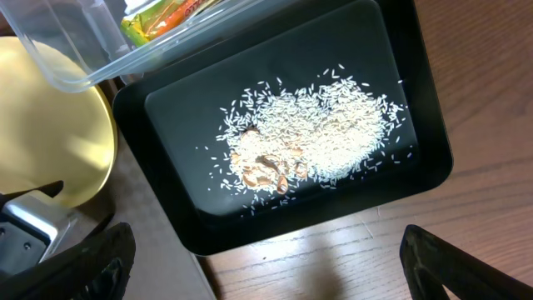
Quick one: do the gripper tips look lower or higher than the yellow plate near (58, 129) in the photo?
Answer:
In the photo, the gripper tips appear lower than the yellow plate near (58, 129).
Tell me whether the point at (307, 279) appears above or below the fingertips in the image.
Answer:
In the image, the point at (307, 279) is below the fingertips.
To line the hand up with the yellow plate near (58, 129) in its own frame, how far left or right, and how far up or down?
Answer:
To line the gripper up with the yellow plate near (58, 129) in its own frame, it should move 23.2 cm to the left and 3.4 cm down.
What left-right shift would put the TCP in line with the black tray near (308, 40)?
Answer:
For the black tray near (308, 40): 4.0 cm to the right.
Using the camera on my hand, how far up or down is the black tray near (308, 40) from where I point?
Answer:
Offset is 5.9 cm up.
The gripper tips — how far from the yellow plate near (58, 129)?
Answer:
31.4 cm from the fingertips.
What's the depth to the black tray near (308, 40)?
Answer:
It's about 24.9 cm away.
